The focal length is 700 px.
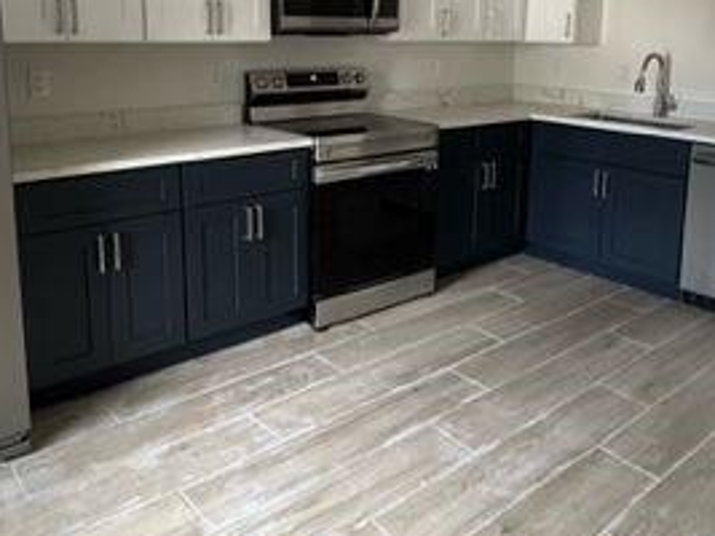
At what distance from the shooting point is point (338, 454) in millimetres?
2613

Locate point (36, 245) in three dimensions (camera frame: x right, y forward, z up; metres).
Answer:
(-1.17, 2.61, 0.11)

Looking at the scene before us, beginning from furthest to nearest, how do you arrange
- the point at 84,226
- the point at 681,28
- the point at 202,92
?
the point at 681,28
the point at 202,92
the point at 84,226

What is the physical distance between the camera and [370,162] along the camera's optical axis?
342cm

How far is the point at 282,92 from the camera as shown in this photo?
364 cm

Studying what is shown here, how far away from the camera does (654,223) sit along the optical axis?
3822mm

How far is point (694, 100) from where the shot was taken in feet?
13.6

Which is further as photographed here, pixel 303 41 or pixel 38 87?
pixel 303 41

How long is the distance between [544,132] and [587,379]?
5.73 ft

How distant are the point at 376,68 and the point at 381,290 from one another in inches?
55.0

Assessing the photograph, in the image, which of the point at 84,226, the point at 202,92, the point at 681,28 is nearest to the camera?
the point at 84,226

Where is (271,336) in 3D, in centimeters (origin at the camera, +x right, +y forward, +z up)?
(-40, 346, -28)

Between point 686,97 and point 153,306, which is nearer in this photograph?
point 153,306

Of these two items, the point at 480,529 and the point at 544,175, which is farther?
the point at 544,175

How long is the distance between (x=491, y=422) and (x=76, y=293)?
166cm

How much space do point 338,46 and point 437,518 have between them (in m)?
2.59

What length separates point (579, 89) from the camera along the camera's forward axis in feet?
15.5

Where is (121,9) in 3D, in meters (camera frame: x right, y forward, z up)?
(-1.00, 2.85, 1.11)

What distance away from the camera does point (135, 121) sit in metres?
3.30

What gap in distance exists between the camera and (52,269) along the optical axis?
2.67m

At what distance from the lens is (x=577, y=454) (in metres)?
2.62

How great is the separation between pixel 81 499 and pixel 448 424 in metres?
1.28

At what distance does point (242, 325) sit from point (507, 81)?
291cm
